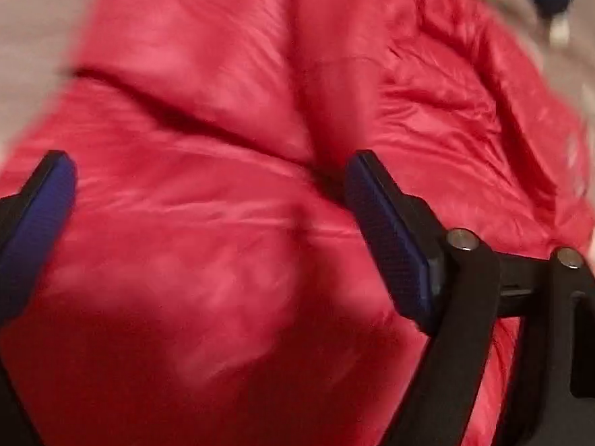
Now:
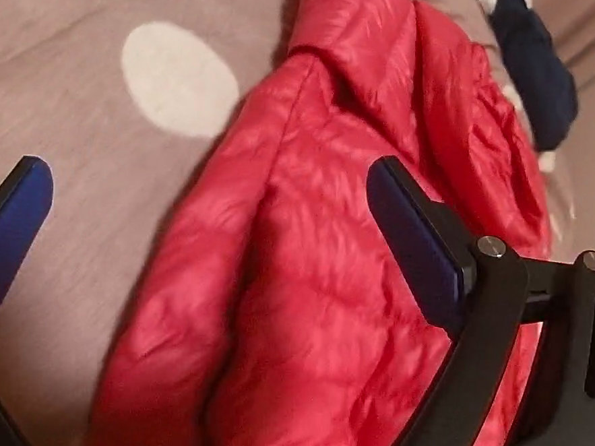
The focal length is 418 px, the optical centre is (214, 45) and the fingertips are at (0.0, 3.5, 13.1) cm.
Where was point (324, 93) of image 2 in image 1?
[129, 122]
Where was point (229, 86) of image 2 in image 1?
out of view
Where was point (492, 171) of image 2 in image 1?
[458, 141]
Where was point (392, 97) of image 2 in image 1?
[247, 88]
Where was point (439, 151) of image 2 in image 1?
[335, 146]
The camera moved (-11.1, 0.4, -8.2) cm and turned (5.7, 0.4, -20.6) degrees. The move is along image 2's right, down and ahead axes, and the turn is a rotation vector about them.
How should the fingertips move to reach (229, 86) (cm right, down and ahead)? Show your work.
Match in image 1: out of view, so can't triangulate
Estimated depth ≈ 22.5 cm
Right of the camera = (x − centre x) × depth ÷ focal length = (229 − 214) × 22.5 ÷ 418 = 0.8 cm
Down from the camera = (y − centre y) × depth ÷ focal length = (86 − 45) × 22.5 ÷ 418 = 2.2 cm
From the fingertips = (right, down, depth) − fingertips = (0.8, 2.2, 22.5) − (0.0, 3.5, 13.1) = (0.8, -1.3, 9.4) cm
Between the fingers? no
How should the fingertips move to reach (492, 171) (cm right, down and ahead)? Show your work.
Match in image 1: (458, 141)
Lens distortion: too large to triangulate
Estimated depth ≈ 23.3 cm
Right of the camera ≈ 19.3 cm
Down from the camera ≈ 8.7 cm
From the fingertips = (right, down, depth) − fingertips = (19.3, 8.7, 23.3) − (0.0, 3.5, 13.1) = (19.3, 5.2, 10.2) cm
Between the fingers? no
